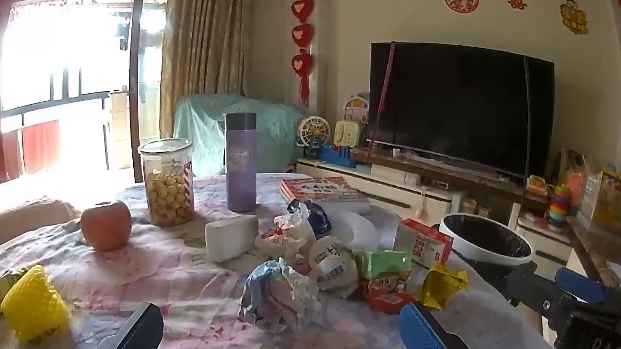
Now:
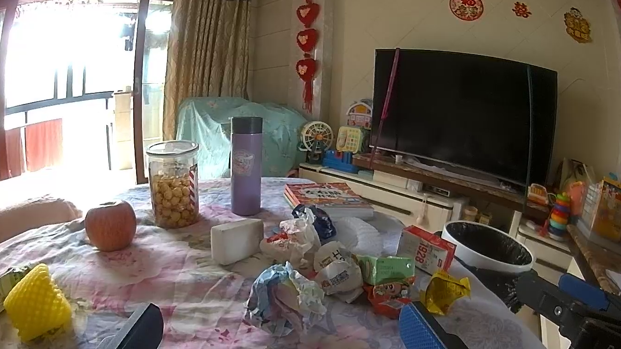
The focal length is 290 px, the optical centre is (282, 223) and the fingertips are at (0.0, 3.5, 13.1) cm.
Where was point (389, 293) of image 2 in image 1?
[385, 288]
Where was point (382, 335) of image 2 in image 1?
[379, 330]
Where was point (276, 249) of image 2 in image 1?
[270, 245]
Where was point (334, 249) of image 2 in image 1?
[329, 244]
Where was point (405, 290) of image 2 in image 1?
[401, 285]
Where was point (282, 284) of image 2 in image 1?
[275, 280]
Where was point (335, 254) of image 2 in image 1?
[330, 249]
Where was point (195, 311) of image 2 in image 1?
[191, 309]
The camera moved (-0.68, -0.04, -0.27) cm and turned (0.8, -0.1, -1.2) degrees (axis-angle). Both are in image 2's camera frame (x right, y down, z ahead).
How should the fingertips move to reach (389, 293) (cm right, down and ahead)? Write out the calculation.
Same point in image 1: (385, 288)
Lens distortion: small
Corrected for the turn = (385, 288) rotated by (-0.8, 0.1, 1.2) degrees = (384, 294)
Parallax in x = 384 - 389 = -5 px, too small to triangulate
Depth by eye ~ 30.6 cm
Right of the camera ~ 12.1 cm
Down from the camera ~ 8.0 cm
From the fingertips = (right, down, depth) - fingertips = (12.1, 8.0, 30.6) - (0.0, 3.5, 13.1) = (12.1, 4.5, 17.5) cm
Between the fingers? no
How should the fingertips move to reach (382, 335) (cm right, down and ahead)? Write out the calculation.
Same point in image 1: (379, 330)
Lens distortion: too large to triangulate
Depth by eye ~ 27.7 cm
Right of the camera ~ 10.5 cm
Down from the camera ~ 11.8 cm
From the fingertips = (right, down, depth) - fingertips = (10.5, 11.8, 27.7) - (0.0, 3.5, 13.1) = (10.5, 8.3, 14.6) cm
Between the fingers? no
